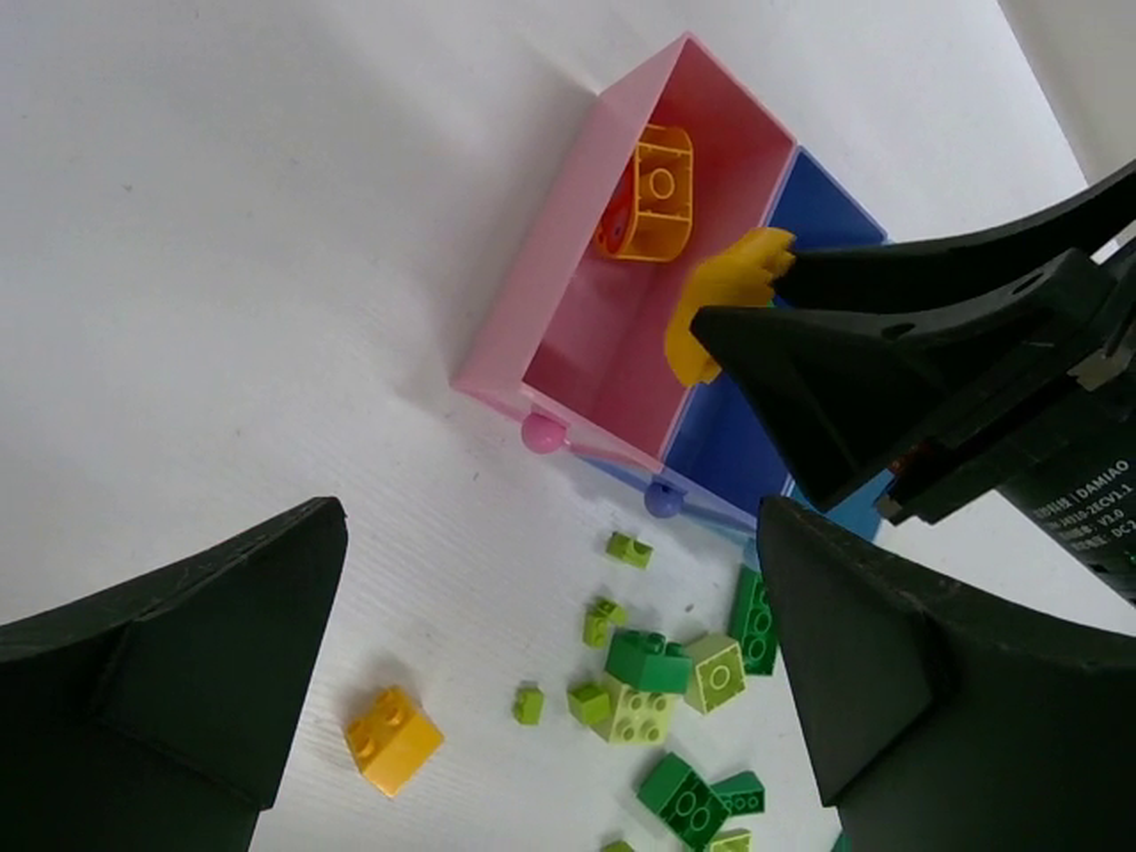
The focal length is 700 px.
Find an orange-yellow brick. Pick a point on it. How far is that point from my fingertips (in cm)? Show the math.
Where the fingertips would meet: at (545, 511), depth ≈ 14.9 cm
Orange-yellow brick: at (393, 741), depth ≈ 28.4 cm
Ahead = object depth − fingertip depth = 28.4 − 14.9 = 13.5 cm
Right of the fingertips ≈ -6.8 cm
Down from the fingertips ≈ 10.9 cm
Straight-line distance = √(ahead² + right² + down²) = √(13.5² + (-6.8)² + 10.9²) = 18.6 cm
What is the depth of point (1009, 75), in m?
0.513
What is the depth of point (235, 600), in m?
0.104
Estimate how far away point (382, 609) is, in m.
0.309
